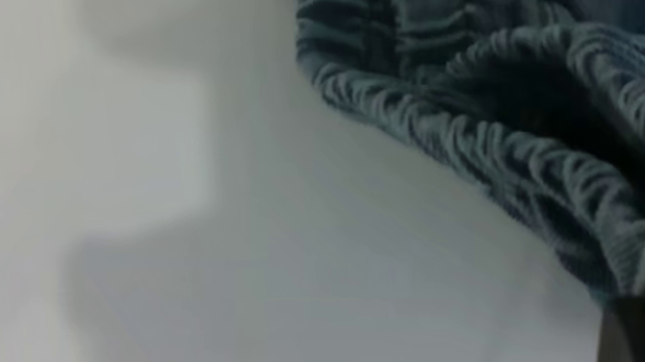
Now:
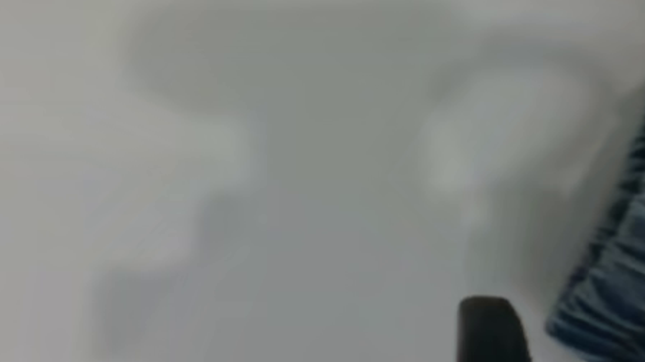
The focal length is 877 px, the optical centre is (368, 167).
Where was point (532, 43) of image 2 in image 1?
out of view
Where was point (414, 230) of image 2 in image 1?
out of view
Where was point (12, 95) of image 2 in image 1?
out of view
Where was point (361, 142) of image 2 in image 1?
out of view
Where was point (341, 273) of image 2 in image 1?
out of view
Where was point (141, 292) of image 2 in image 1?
out of view
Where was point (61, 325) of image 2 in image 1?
out of view
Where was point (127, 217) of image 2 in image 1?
out of view
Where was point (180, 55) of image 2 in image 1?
out of view
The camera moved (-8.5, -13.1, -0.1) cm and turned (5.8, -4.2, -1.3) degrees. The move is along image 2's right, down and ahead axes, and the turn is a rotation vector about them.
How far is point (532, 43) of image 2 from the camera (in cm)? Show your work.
Same point in image 1: out of view, so can't triangulate
Depth ≈ 25.0 cm
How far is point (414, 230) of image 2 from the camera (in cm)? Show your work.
Same point in image 1: out of view, so can't triangulate
Depth ≈ 24.5 cm
